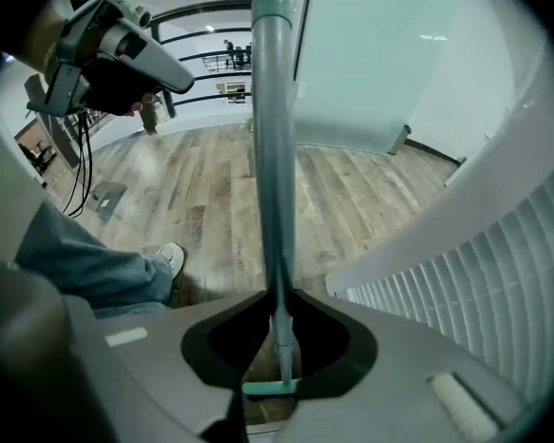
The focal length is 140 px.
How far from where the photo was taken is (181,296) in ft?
1.296

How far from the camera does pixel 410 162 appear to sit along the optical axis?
111.8cm

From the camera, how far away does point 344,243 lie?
54.8 cm

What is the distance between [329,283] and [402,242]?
0.309 meters

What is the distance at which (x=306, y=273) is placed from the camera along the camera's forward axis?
1.562ft

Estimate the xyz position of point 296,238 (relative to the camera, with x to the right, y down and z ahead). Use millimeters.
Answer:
(77, 64, 546)

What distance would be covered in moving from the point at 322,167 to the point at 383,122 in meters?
0.643

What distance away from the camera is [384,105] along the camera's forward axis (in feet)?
2.151

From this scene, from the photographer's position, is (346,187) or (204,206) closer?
(204,206)

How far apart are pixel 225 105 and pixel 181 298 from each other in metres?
1.399

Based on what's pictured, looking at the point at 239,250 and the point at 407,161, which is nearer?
the point at 239,250

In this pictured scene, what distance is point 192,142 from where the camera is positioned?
85.9 centimetres

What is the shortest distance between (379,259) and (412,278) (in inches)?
2.83

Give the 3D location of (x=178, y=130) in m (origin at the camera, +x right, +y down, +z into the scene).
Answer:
(-0.832, -0.756, 0.955)

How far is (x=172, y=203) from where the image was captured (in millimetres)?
575

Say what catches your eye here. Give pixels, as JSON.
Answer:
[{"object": "broom", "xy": [272, 126]}]

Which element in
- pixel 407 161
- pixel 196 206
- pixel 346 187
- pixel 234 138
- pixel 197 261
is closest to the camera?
pixel 197 261

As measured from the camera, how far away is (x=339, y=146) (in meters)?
0.963
